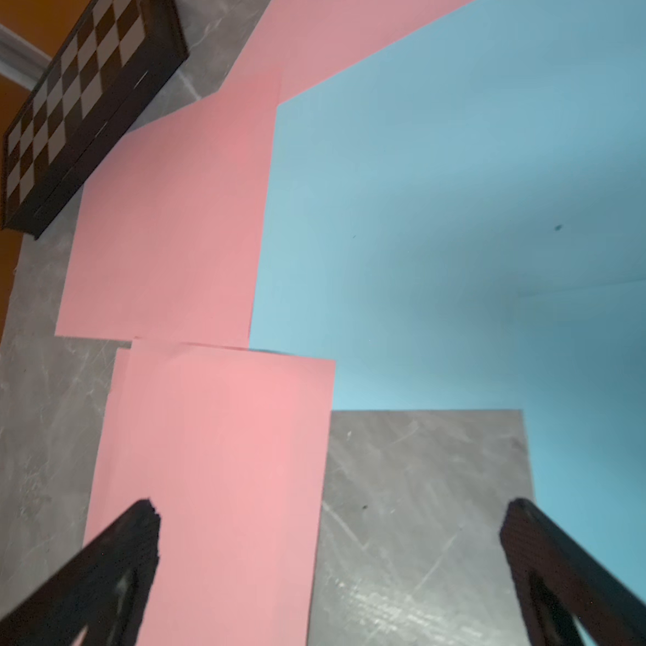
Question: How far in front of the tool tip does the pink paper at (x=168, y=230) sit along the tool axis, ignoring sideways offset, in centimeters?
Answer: 26.4 cm.

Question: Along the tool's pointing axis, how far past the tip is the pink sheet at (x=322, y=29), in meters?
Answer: 0.269 m.

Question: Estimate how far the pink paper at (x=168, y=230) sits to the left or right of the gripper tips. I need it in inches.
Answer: Left 5.9 in.

